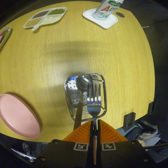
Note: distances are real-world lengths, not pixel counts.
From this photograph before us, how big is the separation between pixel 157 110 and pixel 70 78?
878mm

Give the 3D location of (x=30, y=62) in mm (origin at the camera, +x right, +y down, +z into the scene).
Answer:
(-177, -78, 213)

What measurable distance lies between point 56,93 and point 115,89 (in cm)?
19.4

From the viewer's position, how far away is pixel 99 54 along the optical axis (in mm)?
247

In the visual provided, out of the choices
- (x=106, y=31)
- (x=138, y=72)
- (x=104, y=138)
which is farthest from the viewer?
(x=138, y=72)

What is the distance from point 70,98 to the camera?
227mm

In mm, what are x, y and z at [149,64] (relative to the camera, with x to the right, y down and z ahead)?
(312, -118, 287)

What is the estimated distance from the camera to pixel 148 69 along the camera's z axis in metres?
0.288

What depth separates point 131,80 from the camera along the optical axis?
27.6 centimetres

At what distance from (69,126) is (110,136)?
0.728 feet

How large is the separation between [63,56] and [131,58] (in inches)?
9.93

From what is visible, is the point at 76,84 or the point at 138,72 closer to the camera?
the point at 76,84

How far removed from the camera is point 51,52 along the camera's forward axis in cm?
22.2

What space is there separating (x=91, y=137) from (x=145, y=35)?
0.557m

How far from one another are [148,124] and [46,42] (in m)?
1.393

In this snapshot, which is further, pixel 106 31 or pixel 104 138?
pixel 106 31

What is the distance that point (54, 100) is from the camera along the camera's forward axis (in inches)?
9.33

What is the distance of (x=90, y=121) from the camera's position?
0.129 m

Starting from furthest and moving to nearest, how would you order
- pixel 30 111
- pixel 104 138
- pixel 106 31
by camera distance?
pixel 106 31 → pixel 30 111 → pixel 104 138

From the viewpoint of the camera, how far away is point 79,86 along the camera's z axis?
22.4 centimetres

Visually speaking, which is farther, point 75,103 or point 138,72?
point 138,72

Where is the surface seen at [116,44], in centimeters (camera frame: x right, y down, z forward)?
(11.6, -17.3, 25.3)

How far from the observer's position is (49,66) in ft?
0.739
